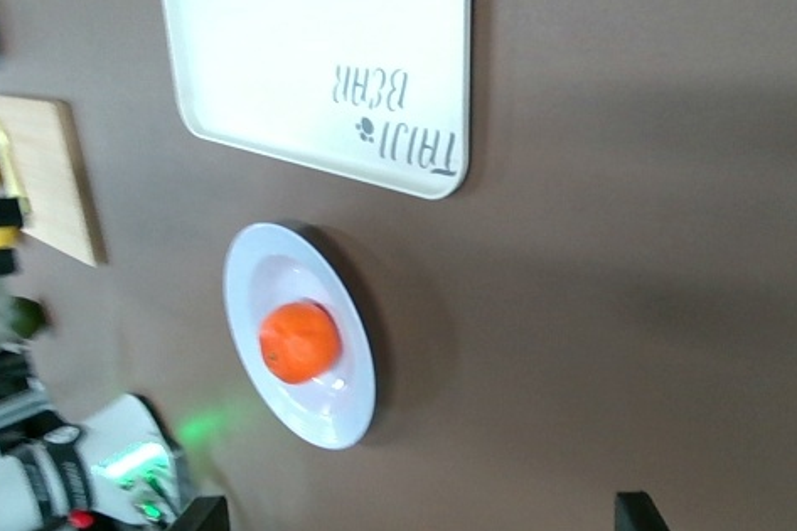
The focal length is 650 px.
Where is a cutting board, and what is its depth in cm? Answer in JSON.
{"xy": [34, 128], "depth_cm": 95.5}
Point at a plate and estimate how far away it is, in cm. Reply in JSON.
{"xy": [273, 267], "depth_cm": 60.5}
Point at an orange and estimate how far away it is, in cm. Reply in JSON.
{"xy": [300, 337], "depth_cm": 56.6}
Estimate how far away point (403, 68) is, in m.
0.454
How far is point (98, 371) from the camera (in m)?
1.142
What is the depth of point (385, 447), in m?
0.611
